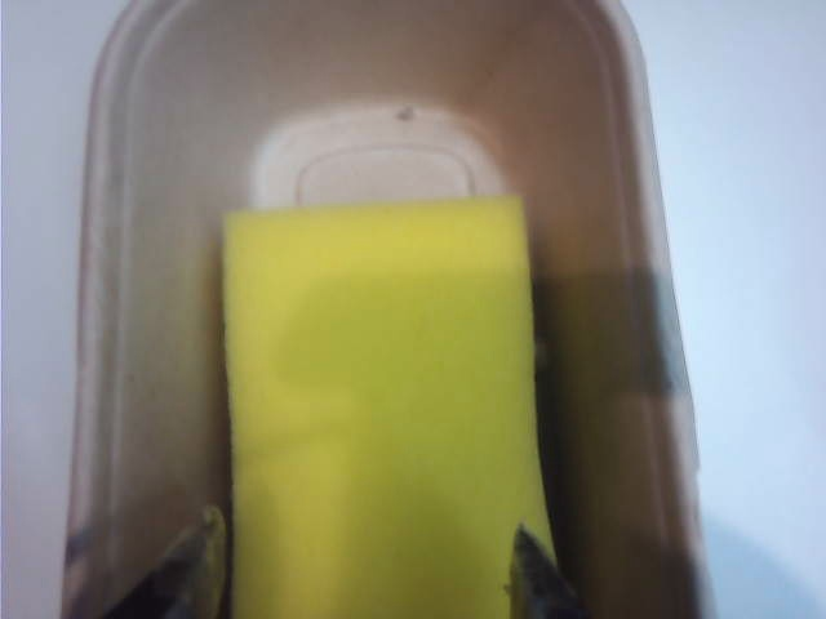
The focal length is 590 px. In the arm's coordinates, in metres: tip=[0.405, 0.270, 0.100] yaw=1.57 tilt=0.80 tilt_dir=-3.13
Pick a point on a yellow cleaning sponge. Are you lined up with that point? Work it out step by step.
Yellow cleaning sponge: at (381, 387)
Where the gripper would land if lowered straight down: (376, 523)
Gap right in the image ≈ 0.000 m
Gap up in the image ≈ 0.026 m
Image right, in the arm's axes = (cos(yaw), sin(yaw)) = (cos(1.57), sin(1.57)) = (0.001, 1.000)
Image up, in the arm's axes = (-sin(yaw), cos(yaw)) = (-1.000, 0.001)
Move = gap right * image right + gap up * image up = 0.000 * (0.001, 1.000) + 0.026 * (-1.000, 0.001) = (-0.026, 0.000) m
New position = tip + move = (0.405, 0.270) + (-0.026, 0.000) = (0.379, 0.270) m
Length of the move = sqrt((-0.026)^2 + 0.000^2) = 0.026 m
Lined up (within 0.02 m)? 0.026 >= 0.02, so no
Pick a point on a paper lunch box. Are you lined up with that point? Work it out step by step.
Paper lunch box: at (115, 321)
Where the gripper would land if lowered straight down: (376, 523)
Gap right in the image ≈ -0.051 m
Gap up in the image ≈ 0.037 m
Image right, in the arm's axes = (cos(yaw), sin(yaw)) = (cos(1.57), sin(1.57)) = (0.001, 1.000)
Image up, in the arm's axes = (-sin(yaw), cos(yaw)) = (-1.000, 0.001)
Move = gap right * image right + gap up * image up = -0.051 * (0.001, 1.000) + 0.037 * (-1.000, 0.001) = (-0.037, -0.051) m
New position = tip + move = (0.405, 0.270) + (-0.037, -0.051) = (0.368, 0.219) m
Length of the move = sqrt((-0.037)^2 + (-0.051)^2) = 0.063 m
Lined up (within 0.02 m)? 0.063 >= 0.02, so no
